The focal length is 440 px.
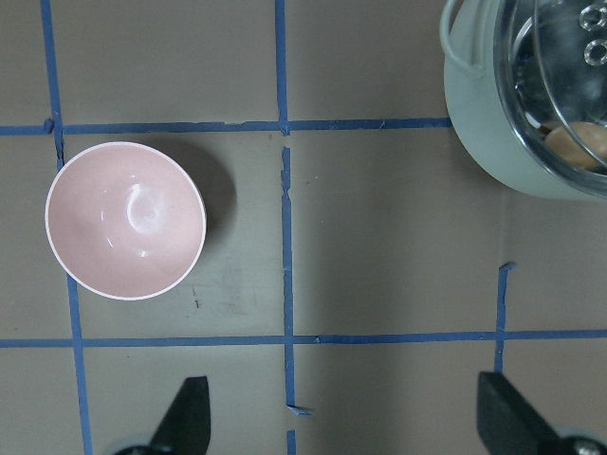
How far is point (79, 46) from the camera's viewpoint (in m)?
0.451

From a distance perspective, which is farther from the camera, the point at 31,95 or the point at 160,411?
the point at 160,411

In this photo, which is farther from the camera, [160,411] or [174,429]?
[160,411]

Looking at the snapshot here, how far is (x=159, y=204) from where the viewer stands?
46.9 cm

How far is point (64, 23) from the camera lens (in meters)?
0.447

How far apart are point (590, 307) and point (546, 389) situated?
0.107 meters

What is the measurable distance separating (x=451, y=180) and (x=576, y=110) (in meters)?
0.129

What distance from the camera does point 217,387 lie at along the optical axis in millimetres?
506

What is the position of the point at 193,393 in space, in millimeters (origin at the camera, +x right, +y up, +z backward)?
(-34, -50, -132)

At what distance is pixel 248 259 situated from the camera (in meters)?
0.484

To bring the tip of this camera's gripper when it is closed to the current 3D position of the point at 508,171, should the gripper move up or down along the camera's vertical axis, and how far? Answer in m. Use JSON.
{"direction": "up", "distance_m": 0.107}

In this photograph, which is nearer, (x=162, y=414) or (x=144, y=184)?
(x=144, y=184)

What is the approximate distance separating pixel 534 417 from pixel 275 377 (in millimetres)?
419

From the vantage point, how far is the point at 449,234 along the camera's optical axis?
0.480 metres

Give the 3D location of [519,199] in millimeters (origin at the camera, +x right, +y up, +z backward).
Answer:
(229, 29, -474)

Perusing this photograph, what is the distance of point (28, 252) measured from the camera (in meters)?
0.482

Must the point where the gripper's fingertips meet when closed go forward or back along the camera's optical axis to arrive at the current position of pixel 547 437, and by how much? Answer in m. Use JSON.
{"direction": "back", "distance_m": 0.050}

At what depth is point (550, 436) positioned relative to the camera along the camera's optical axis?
0.111m

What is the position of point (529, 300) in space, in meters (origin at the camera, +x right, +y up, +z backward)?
(0.248, -0.083, -0.490)

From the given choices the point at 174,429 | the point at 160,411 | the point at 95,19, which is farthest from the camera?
the point at 160,411

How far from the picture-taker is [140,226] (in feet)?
1.552

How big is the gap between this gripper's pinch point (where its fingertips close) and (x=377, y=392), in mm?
378

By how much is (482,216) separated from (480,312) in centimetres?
10.8

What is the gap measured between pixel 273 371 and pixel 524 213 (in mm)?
329

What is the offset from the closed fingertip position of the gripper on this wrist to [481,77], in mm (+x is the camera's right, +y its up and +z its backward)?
(126, 177, -186)

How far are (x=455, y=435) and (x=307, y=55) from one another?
0.461m

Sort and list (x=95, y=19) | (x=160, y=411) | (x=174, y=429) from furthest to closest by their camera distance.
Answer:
(x=160, y=411)
(x=95, y=19)
(x=174, y=429)
